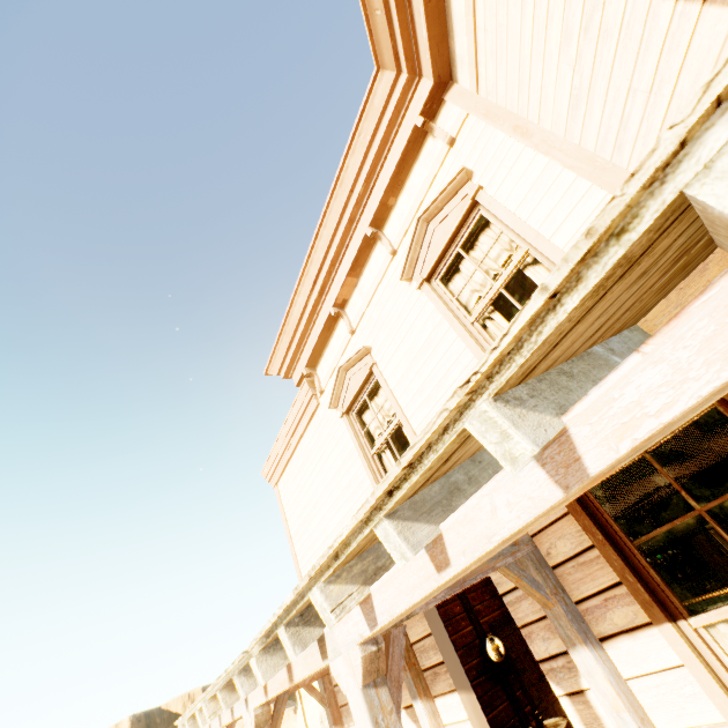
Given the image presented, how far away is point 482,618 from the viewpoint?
26.2 feet

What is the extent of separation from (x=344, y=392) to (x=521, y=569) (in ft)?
11.5

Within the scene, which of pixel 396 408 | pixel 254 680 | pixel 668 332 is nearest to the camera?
pixel 668 332

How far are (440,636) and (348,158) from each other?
19.8ft

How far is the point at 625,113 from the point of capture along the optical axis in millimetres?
2506

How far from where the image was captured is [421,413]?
176 inches

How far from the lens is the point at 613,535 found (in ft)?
9.15

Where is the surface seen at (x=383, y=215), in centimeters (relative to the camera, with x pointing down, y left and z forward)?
(-204, -26, 507)

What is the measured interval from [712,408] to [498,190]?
252 cm

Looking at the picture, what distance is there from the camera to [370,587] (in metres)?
1.90

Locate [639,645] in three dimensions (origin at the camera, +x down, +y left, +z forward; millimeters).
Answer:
(1976, -1938, 2597)

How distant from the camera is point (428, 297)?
4.37m

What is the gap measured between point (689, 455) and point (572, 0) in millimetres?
3163

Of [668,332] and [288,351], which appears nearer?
[668,332]

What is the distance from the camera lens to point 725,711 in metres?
2.21

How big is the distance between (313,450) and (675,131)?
21.9 feet

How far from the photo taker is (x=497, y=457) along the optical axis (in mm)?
1003

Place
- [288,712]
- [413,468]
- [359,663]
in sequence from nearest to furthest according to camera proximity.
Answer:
1. [413,468]
2. [359,663]
3. [288,712]

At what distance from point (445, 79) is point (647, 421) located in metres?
4.60

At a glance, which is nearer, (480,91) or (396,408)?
(480,91)

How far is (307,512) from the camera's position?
6997mm

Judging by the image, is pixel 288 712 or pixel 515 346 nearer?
pixel 515 346

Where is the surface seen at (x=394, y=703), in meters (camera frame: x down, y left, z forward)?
(1.84, -0.17, 2.00)
